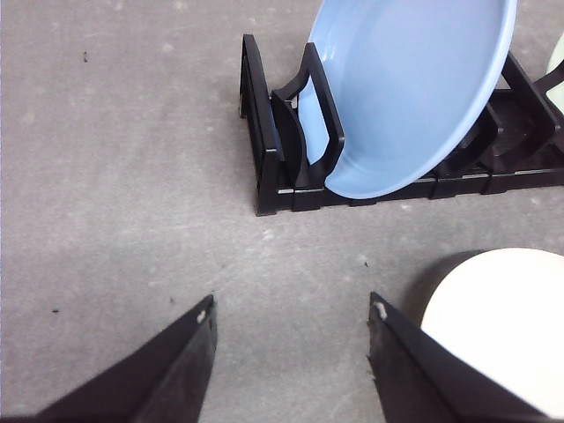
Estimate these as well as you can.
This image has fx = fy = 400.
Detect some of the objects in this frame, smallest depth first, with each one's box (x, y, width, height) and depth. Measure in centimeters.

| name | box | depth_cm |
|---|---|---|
| light blue plate | [299, 0, 218, 199] | 28.5 |
| white plate | [421, 249, 143, 169] | 30.7 |
| black dish rack | [240, 34, 324, 181] | 39.1 |

